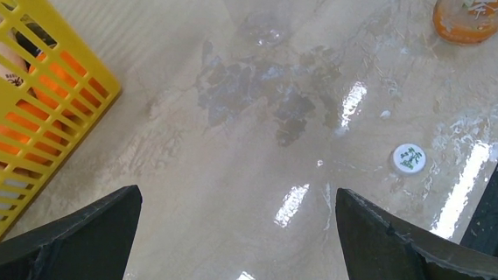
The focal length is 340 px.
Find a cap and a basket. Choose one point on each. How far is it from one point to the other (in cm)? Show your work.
Cap: at (410, 157), depth ≈ 31.7 cm
Basket: at (40, 87), depth ≈ 31.9 cm
Offset across the image ≈ 35.3 cm
Depth offset = 31.9 - 31.7 = 0.2 cm
Straight-line distance = √(offset across the image² + depth offset²) = √(35.3² + 0.2²) = 35.3 cm
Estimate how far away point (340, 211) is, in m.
0.141
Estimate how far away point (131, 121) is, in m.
0.408
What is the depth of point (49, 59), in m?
0.310
